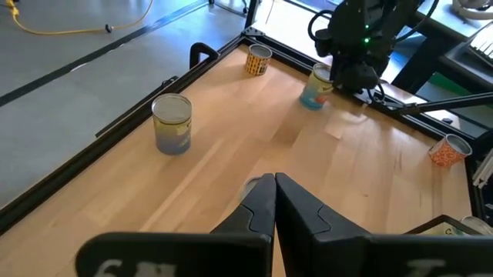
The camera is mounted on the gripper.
### How far do I need to slide sideways to line up with the blue-and-red labelled can @ 172,105?
Left 14.5 cm

### Along the approach direction, how far must the gripper still advance to reach the blue-and-red labelled can @ 172,105?
Around 33.3 cm

